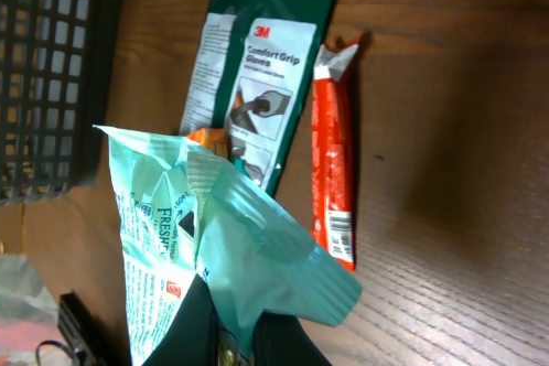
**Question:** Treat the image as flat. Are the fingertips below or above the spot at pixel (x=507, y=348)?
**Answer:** Above

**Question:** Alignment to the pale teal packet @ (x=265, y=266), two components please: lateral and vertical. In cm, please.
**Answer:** 0.8 centimetres right; 1.7 centimetres up

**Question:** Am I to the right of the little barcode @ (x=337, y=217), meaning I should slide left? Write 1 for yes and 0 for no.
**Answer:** 0

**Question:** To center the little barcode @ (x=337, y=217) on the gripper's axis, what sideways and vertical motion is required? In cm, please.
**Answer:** 6.9 centimetres right; 5.3 centimetres down

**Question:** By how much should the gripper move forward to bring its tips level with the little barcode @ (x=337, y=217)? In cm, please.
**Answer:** About 12.2 centimetres

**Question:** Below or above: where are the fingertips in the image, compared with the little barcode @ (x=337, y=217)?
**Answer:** Below

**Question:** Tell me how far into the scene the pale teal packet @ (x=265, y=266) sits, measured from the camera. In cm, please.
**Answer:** About 8.0 centimetres

